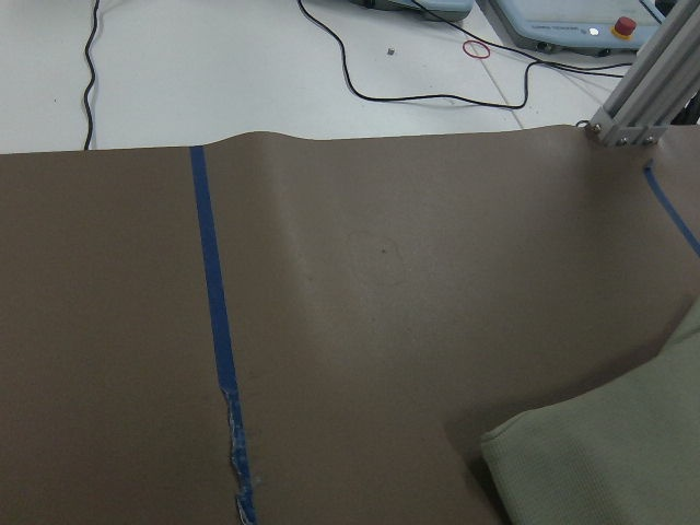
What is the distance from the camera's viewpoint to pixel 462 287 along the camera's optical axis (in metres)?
0.36

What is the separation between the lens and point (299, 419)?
29.1 centimetres

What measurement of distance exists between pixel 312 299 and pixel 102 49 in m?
0.46

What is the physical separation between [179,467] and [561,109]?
2.142 ft

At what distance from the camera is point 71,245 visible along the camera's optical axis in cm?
32.6

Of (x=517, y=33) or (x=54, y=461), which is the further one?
(x=517, y=33)

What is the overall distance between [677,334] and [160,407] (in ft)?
1.18

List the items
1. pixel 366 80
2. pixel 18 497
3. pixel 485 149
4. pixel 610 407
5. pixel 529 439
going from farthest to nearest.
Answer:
pixel 366 80, pixel 485 149, pixel 610 407, pixel 529 439, pixel 18 497

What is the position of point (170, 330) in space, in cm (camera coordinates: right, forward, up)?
(-10.8, 30.6, -3.9)

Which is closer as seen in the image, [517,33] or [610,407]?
[610,407]

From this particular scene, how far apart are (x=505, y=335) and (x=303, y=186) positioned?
0.18 meters

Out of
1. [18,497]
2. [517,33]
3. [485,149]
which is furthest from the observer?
[517,33]

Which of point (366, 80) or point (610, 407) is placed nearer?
point (610, 407)

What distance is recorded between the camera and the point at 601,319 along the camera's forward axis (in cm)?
36.8

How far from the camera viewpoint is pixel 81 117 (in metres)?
0.53

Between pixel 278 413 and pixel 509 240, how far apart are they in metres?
0.22

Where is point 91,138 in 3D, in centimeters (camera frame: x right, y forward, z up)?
(-26.2, 51.4, 12.9)

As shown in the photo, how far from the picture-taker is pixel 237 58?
62.8 cm

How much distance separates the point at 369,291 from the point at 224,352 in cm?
10.4

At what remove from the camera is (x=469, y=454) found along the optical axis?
0.972 feet

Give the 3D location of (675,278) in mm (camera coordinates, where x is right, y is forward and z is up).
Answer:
(259, 405, -10)

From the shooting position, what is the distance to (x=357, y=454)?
0.937 feet

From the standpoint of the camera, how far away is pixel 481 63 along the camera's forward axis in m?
0.72
